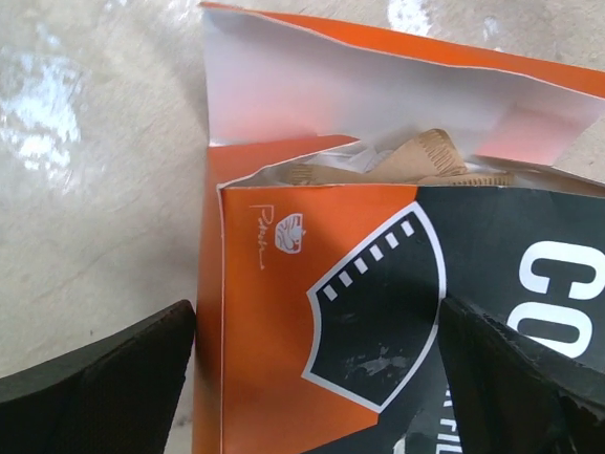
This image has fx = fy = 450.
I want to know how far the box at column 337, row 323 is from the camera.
It's about 0.135 m away.
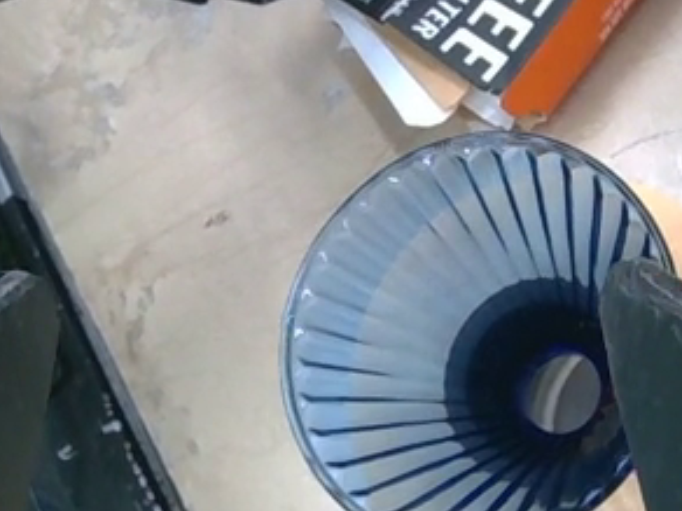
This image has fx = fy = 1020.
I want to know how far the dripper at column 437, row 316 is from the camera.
It's about 0.281 m away.
